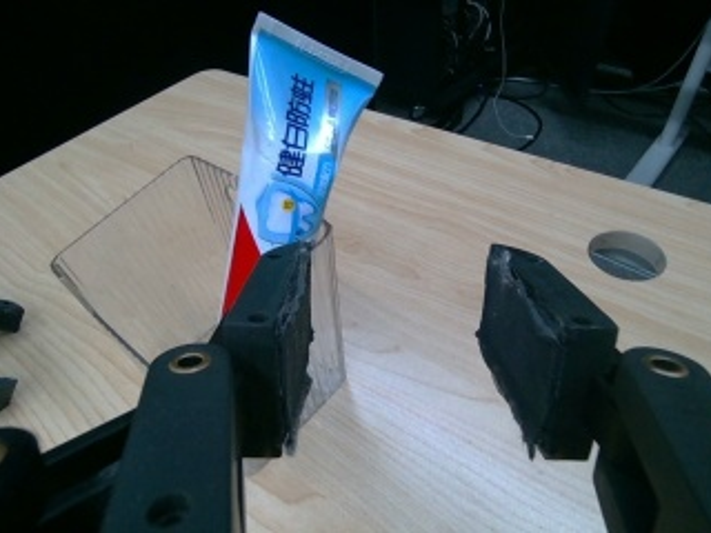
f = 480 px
| distance from camera to the tube at [294, 167] | 19 cm |
| the surface at [629, 63] depth estimate | 173 cm |
| the surface at [34, 209] observed depth | 44 cm |
| farther item, the surface at [609, 72] vs the surface at [203, 174] | The surface at [609, 72] |
| the surface at [496, 67] z distance from camera | 175 cm |
| dist the surface at [496, 67] to the tube at [294, 167] | 179 cm |
